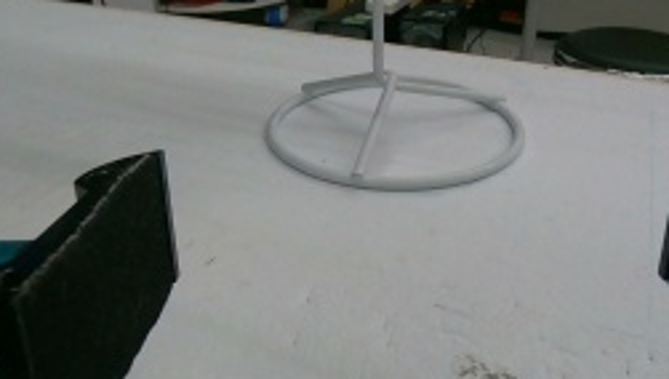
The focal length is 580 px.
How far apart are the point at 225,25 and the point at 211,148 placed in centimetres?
24.2

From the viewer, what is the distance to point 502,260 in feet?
0.699

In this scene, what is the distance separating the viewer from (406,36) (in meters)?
1.670

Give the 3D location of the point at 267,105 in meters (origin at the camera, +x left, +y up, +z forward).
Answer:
(0.040, 0.051, 0.349)

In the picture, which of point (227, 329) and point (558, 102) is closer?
point (227, 329)

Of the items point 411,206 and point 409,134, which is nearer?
point 411,206

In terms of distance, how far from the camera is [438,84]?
35.4 cm

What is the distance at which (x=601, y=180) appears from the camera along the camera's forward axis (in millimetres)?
262

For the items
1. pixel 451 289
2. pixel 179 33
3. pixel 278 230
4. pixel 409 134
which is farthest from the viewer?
pixel 179 33

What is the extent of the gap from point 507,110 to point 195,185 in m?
0.174

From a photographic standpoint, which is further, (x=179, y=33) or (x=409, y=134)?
(x=179, y=33)

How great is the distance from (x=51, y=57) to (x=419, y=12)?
1.516 meters

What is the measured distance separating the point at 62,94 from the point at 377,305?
273 millimetres

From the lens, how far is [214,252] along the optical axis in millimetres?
222

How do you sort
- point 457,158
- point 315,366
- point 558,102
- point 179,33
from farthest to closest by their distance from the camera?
point 179,33 → point 558,102 → point 457,158 → point 315,366

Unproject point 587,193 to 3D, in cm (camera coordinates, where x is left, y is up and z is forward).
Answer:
(-11.2, -0.2, 25.2)

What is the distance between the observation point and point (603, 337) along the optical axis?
0.179 metres

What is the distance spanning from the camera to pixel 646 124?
31.3 centimetres

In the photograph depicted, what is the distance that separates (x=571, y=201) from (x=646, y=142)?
0.263ft

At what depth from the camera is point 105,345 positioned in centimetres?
7.9

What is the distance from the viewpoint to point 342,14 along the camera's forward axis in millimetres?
1711

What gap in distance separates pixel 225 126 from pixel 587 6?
5.274 feet

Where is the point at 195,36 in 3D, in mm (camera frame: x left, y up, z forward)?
(116, 128, 482)
